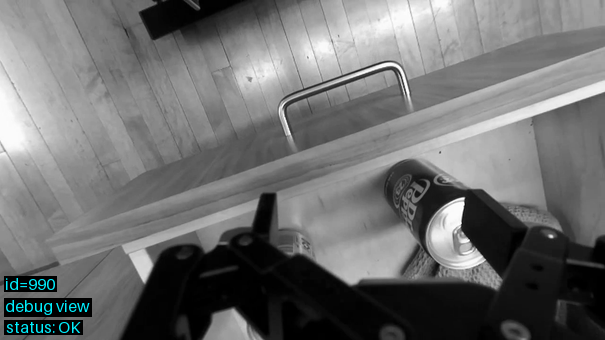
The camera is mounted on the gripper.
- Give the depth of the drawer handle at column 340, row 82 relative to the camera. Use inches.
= 10.6
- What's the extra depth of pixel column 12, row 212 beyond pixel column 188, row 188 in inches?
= 31.5
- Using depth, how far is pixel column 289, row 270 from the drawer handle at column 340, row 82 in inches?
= 8.0
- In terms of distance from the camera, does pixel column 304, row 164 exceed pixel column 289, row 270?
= Yes.
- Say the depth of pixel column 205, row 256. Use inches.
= 4.5
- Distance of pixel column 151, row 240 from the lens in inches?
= 9.2
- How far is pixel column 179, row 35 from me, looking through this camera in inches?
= 36.5
